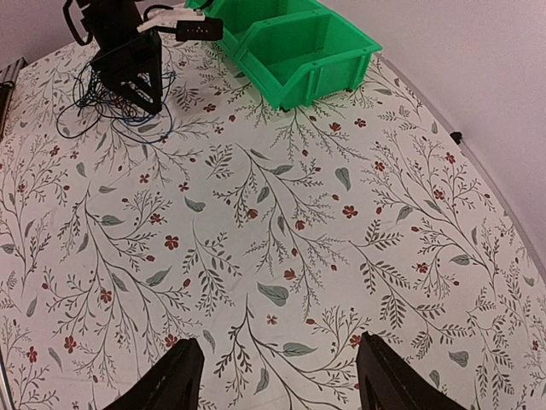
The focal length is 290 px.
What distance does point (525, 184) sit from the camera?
32.0cm

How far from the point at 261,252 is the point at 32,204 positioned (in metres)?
0.325

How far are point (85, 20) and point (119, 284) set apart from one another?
0.933 feet

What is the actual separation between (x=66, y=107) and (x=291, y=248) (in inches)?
17.11

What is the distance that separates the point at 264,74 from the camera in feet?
1.185

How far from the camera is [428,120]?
40.2cm

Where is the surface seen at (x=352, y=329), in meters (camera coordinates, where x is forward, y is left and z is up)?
(0.265, -0.079, -0.126)

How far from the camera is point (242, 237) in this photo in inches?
12.02

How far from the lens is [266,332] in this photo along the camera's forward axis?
261 millimetres

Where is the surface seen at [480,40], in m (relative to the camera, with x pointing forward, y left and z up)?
(0.297, -0.295, 0.232)

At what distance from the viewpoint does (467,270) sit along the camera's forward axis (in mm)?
295

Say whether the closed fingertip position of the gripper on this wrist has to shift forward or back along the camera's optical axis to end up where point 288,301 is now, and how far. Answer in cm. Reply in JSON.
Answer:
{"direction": "forward", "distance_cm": 18.3}

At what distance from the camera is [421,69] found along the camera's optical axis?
0.432m

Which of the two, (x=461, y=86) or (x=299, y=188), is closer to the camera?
(x=299, y=188)

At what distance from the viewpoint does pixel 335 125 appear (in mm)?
382

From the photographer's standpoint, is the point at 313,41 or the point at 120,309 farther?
the point at 313,41

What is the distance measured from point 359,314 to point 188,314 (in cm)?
17.2

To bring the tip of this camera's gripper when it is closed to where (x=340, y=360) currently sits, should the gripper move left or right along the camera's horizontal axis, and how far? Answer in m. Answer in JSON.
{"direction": "right", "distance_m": 0.064}

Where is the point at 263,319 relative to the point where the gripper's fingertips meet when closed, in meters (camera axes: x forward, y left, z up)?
(0.174, 0.012, -0.060)

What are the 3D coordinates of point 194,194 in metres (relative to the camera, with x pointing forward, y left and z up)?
(0.326, 0.092, 0.010)

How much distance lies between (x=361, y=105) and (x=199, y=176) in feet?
0.840

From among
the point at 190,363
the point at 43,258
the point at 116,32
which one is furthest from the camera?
the point at 43,258

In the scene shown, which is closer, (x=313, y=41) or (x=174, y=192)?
(x=174, y=192)

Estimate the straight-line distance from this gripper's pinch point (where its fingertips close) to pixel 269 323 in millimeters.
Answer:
184

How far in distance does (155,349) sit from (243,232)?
0.154 meters

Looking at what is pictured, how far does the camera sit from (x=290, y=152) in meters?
0.358

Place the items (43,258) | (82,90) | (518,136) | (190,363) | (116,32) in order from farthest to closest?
(82,90) > (518,136) > (43,258) > (116,32) > (190,363)
